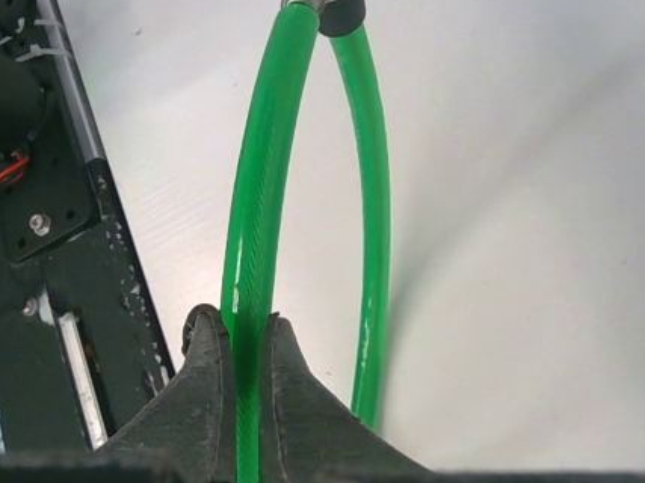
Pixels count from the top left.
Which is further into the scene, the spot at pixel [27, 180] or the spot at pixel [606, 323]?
The spot at pixel [27, 180].

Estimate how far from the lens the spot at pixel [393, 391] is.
Approximately 32.5 centimetres.

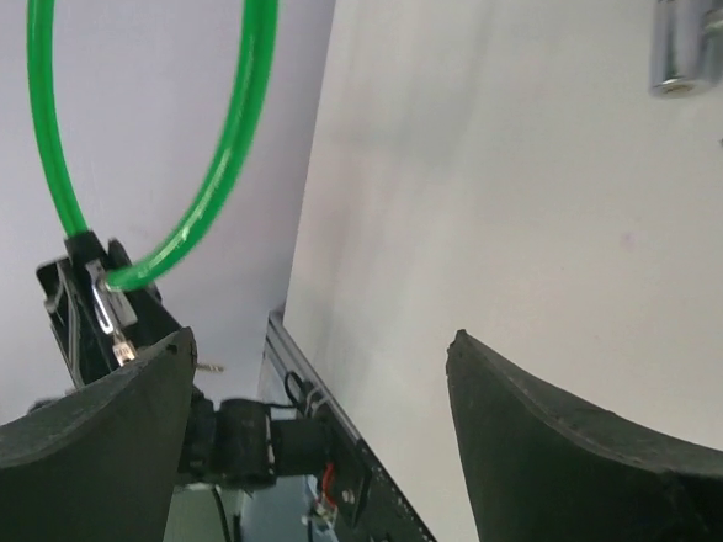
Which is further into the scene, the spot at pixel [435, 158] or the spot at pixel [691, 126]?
The spot at pixel [435, 158].

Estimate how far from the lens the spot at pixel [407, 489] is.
Approximately 44.9 centimetres.

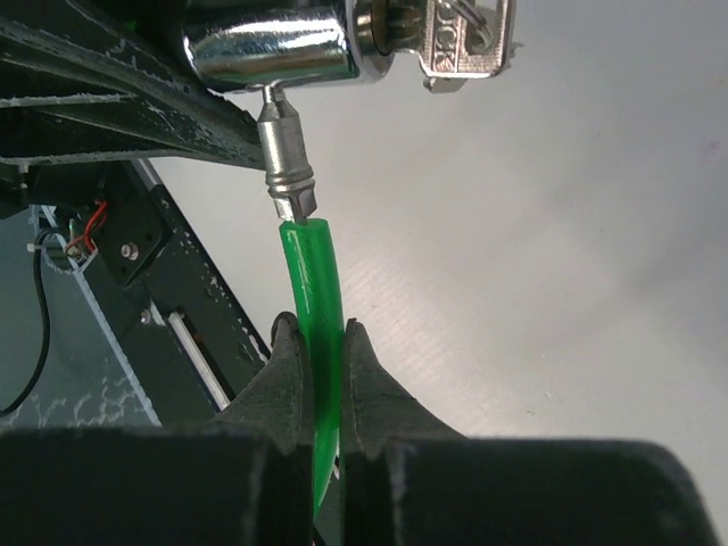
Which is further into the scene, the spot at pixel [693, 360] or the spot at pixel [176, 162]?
The spot at pixel [176, 162].

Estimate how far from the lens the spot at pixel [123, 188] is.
Approximately 37.9 centimetres.

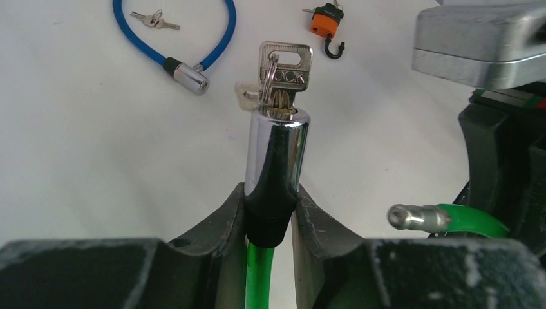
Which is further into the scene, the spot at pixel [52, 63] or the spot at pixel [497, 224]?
The spot at pixel [52, 63].

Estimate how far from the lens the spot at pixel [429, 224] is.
Approximately 10.8 centimetres.

